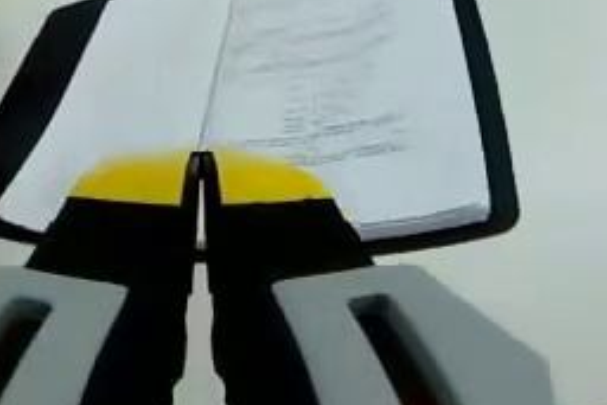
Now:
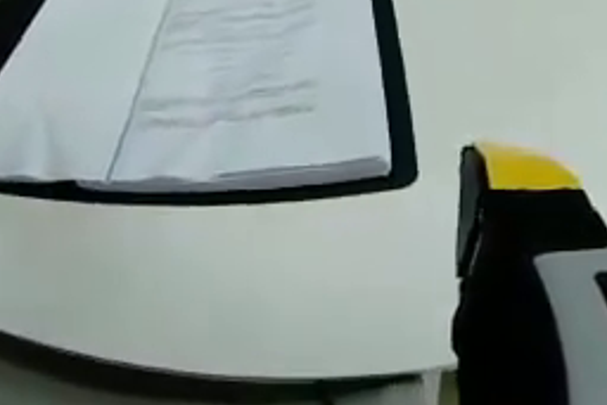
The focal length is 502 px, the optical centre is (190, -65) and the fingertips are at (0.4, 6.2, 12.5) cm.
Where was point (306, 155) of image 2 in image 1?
[398, 206]
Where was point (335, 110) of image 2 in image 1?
[425, 146]
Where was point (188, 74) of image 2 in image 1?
[257, 110]
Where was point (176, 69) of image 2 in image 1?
[243, 105]
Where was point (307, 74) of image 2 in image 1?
[390, 104]
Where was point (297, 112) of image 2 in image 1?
[383, 151]
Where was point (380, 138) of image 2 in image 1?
[477, 177]
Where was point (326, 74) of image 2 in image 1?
[411, 102]
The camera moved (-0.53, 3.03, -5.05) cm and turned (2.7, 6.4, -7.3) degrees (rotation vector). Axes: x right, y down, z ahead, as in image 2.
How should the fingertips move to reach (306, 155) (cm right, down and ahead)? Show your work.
In image 1: (398, 206)
Lens distortion: too large to triangulate
Depth ≈ 27.0 cm
Right of the camera ≈ 6.8 cm
Down from the camera ≈ 13.0 cm
Offset = (right, down, depth) - fingertips = (6.8, 13.0, 27.0) - (0.4, 6.2, 12.5) = (6.4, 6.8, 14.5) cm
If I closed now, would that point be between the fingertips? no
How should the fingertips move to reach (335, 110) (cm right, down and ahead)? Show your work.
In image 1: (425, 146)
Lens distortion: too large to triangulate
Depth ≈ 29.2 cm
Right of the camera ≈ 9.1 cm
Down from the camera ≈ 11.0 cm
Offset = (right, down, depth) - fingertips = (9.1, 11.0, 29.2) - (0.4, 6.2, 12.5) = (8.7, 4.8, 16.7) cm
If I closed now, would that point be between the fingertips? no
